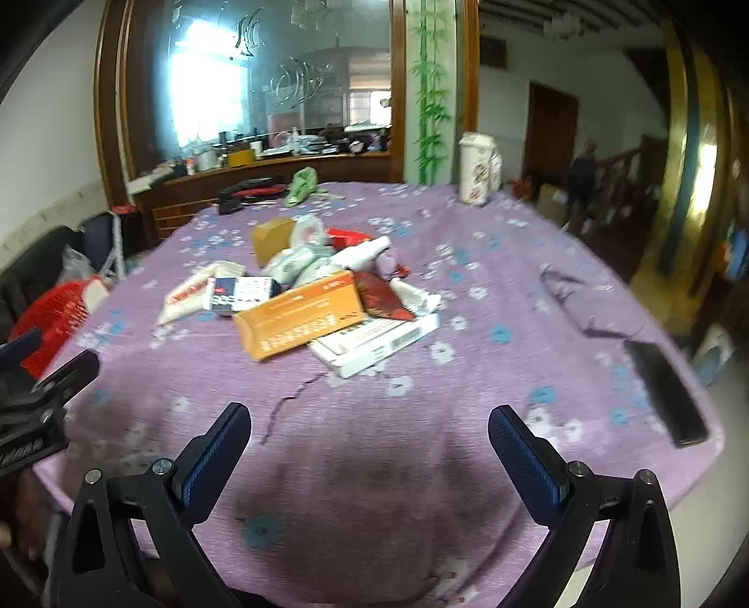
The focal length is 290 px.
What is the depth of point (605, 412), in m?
0.183
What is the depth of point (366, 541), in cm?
12.8
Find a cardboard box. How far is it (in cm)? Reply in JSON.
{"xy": [323, 307], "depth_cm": 24.3}
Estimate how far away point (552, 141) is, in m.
3.223
